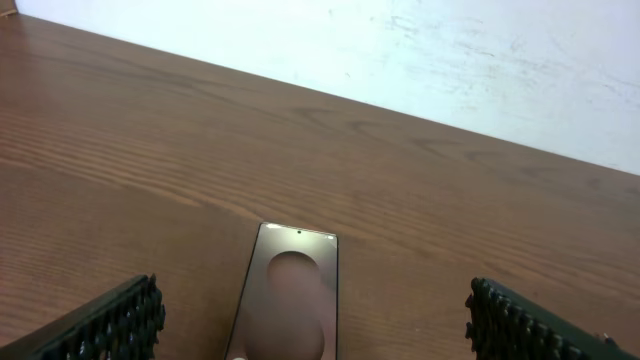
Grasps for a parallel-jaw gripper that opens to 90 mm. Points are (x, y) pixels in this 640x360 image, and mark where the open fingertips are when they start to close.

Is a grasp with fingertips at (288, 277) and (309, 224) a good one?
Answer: Yes

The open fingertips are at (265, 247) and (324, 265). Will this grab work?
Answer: No

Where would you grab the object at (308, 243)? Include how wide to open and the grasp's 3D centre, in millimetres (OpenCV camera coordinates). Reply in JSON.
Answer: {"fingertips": [[247, 242], [342, 262]], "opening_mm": 90, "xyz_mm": [-25, 66, 300]}

